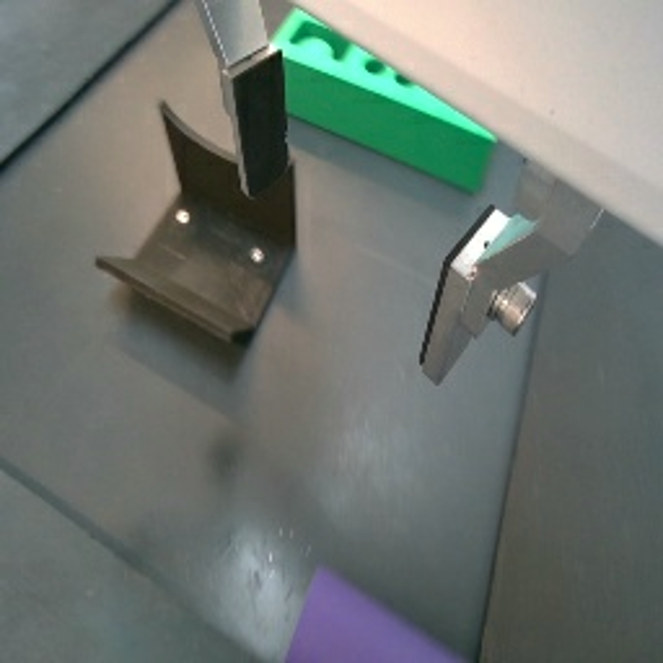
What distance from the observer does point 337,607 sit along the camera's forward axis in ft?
0.678

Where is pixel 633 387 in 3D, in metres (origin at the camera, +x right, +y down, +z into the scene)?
(0.192, 0.026, 0.248)

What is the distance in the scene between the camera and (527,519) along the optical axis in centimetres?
25.4

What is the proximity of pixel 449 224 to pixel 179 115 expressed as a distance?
0.295 metres

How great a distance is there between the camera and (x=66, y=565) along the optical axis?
22.9cm

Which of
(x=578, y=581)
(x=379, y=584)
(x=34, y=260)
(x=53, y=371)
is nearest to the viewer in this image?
(x=578, y=581)

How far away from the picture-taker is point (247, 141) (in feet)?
0.487

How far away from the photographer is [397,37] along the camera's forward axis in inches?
3.03

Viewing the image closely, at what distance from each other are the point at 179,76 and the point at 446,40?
1.532ft

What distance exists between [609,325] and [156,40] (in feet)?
1.717

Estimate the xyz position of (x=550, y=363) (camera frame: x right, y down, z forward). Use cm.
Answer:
(16.9, 1.8, 30.0)

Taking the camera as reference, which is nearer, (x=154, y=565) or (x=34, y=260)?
(x=154, y=565)

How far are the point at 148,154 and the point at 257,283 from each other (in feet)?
0.574

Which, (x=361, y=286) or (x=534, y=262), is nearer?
(x=534, y=262)

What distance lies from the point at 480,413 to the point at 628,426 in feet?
0.298

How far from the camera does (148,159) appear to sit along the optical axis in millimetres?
402

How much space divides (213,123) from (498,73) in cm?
41.3

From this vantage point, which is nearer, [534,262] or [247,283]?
[534,262]

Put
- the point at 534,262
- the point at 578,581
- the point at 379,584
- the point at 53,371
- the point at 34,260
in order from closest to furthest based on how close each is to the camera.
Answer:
the point at 534,262, the point at 578,581, the point at 379,584, the point at 53,371, the point at 34,260

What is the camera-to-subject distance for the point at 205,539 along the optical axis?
10.29 inches

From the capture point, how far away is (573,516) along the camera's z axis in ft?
0.771

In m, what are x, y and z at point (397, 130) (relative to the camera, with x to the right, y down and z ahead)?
(0.071, -0.147, 0.392)

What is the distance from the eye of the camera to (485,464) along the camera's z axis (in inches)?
11.31
